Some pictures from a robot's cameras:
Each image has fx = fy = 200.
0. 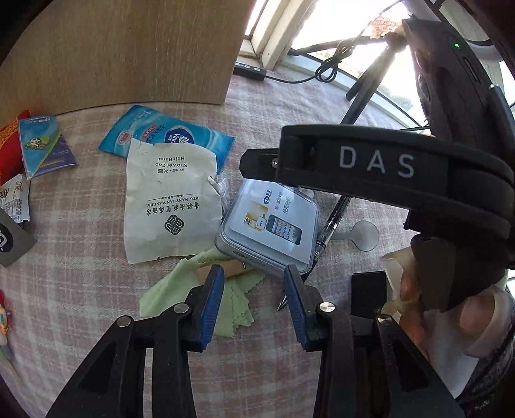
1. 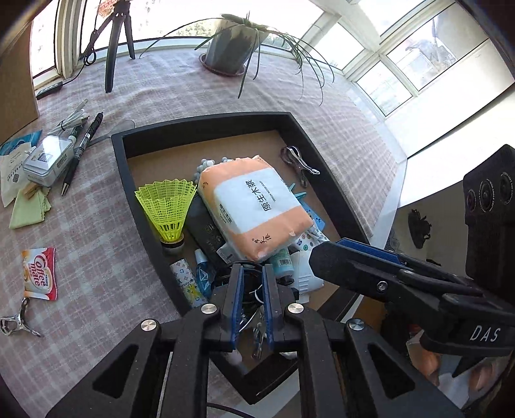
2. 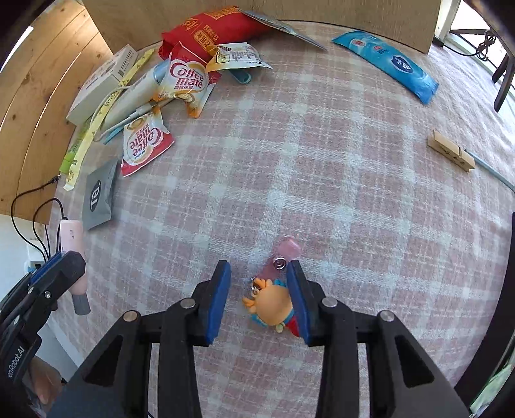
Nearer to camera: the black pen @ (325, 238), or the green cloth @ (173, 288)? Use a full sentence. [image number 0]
From the camera's viewpoint, the closer of the black pen @ (325, 238) and the green cloth @ (173, 288) is the green cloth.

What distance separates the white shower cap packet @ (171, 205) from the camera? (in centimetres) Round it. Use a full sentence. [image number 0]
In camera coordinates, the white shower cap packet @ (171, 205) has a depth of 13cm.

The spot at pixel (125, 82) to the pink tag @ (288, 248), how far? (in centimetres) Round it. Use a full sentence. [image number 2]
The estimated distance from the pink tag @ (288, 248) to the spot at pixel (125, 82) is 29cm.

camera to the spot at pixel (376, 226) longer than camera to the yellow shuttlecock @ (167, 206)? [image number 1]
yes

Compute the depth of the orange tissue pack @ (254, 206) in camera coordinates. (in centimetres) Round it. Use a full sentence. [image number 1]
The camera sees the orange tissue pack @ (254, 206) at a depth of 19cm.

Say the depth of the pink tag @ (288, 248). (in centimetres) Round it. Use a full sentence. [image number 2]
The z-distance from the camera to the pink tag @ (288, 248) is 13cm.

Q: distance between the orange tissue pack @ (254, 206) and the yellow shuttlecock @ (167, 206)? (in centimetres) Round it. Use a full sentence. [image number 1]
The distance separating the orange tissue pack @ (254, 206) and the yellow shuttlecock @ (167, 206) is roughly 9cm.

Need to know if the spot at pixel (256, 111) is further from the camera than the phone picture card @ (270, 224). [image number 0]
yes

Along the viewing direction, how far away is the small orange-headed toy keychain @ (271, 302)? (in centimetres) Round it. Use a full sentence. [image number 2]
Looking through the camera, the small orange-headed toy keychain @ (271, 302) is about 12cm away.

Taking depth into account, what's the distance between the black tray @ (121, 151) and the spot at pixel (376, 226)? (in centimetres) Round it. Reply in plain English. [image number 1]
Straight-line distance, the black tray @ (121, 151) to the spot at pixel (376, 226): 56cm.

